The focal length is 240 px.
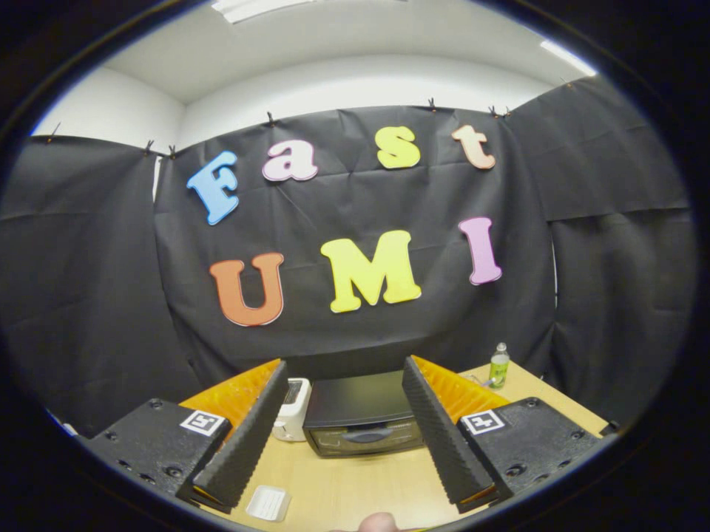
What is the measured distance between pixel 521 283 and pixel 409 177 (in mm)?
754

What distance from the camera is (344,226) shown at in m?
0.94

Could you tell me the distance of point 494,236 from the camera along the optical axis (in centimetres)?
94.5

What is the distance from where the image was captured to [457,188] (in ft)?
3.18

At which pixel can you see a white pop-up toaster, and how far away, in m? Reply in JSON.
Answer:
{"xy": [293, 408], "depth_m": 0.494}

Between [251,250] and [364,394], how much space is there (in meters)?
0.75

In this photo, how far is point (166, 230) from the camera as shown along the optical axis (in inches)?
34.54

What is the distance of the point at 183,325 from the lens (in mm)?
845

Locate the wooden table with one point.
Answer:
[356,484]

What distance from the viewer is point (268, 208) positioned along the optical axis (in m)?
0.95

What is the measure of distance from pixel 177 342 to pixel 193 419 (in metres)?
1.09

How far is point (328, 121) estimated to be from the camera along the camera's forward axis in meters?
0.99

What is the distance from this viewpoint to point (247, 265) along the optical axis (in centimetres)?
90.6

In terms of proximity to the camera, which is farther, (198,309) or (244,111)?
(244,111)

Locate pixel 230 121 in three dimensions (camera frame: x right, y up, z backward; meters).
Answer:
(-0.717, 0.991, -1.037)

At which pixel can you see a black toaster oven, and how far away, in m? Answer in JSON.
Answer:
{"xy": [362, 414], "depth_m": 0.422}

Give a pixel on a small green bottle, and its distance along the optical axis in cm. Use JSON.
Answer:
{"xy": [498, 366], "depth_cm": 58.2}

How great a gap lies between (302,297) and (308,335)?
167mm

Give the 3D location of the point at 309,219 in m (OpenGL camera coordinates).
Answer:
(-0.181, 0.217, -0.943)
